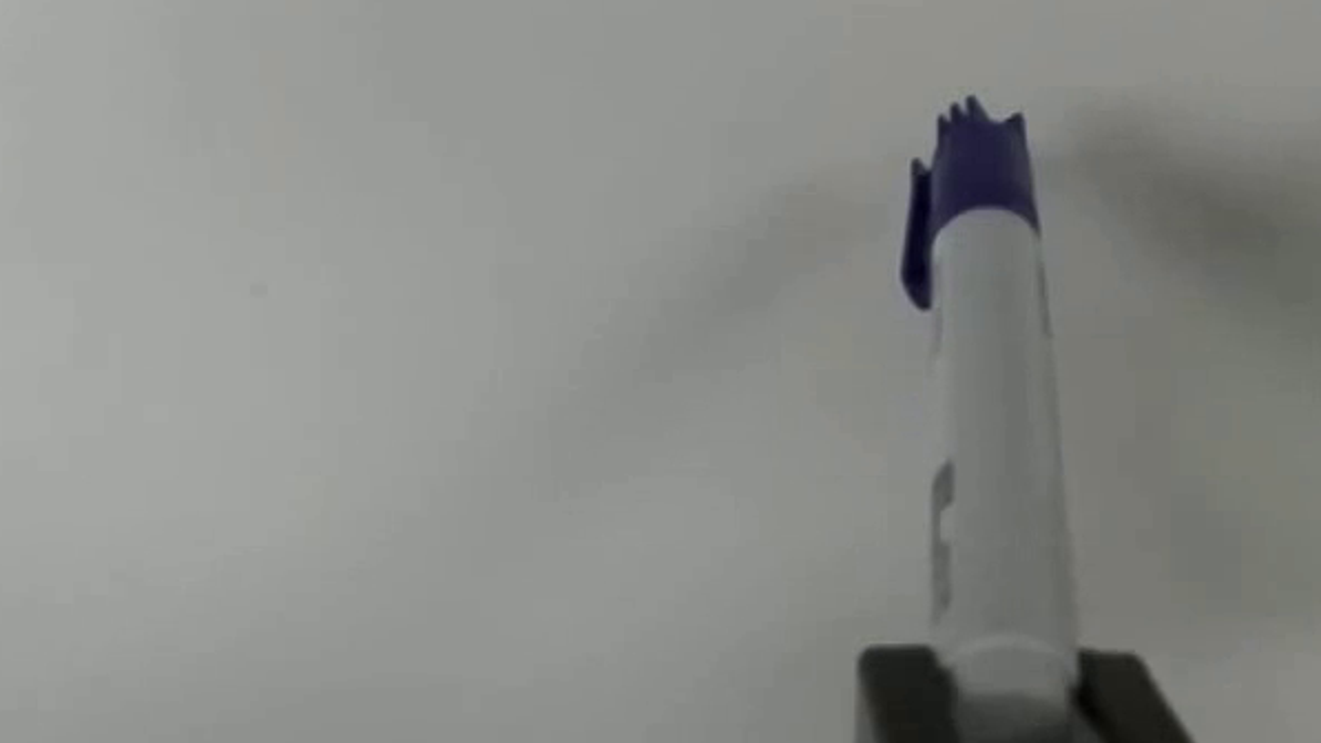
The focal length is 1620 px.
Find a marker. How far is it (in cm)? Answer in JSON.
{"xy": [1001, 560], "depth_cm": 17.0}
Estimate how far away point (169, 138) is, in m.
0.305
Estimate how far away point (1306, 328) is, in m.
0.290
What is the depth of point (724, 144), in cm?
29.2
